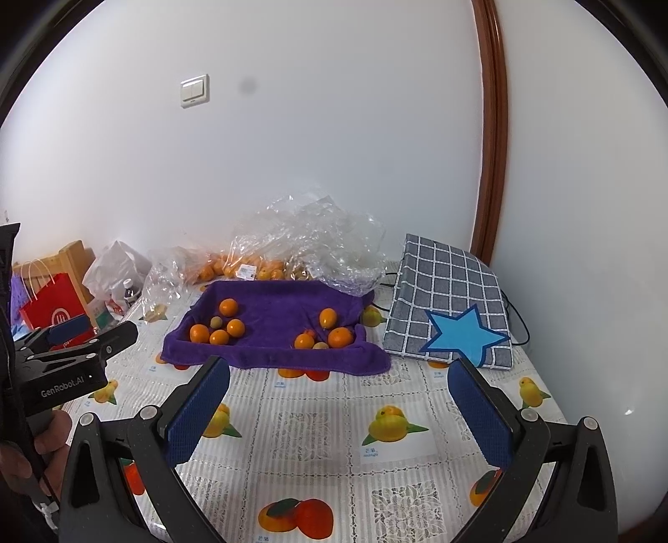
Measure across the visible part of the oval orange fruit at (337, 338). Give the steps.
Physical size ~ 4.2 cm
Opposite edges: (327, 341), (352, 334)
Size in the image = sqrt((352 - 327)**2 + (341 - 334)**2) = 26 px
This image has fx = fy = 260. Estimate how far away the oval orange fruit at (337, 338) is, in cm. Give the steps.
Distance = focal length * physical size / size in the image = 260 * 4.2 / 26 = 42.0 cm
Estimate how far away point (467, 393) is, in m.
0.091
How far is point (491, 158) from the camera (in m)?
0.541
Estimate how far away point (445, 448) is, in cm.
26.2
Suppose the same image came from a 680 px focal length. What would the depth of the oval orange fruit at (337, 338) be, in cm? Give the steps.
Distance = focal length * physical size / size in the image = 680 * 4.2 / 26 = 109.8 cm
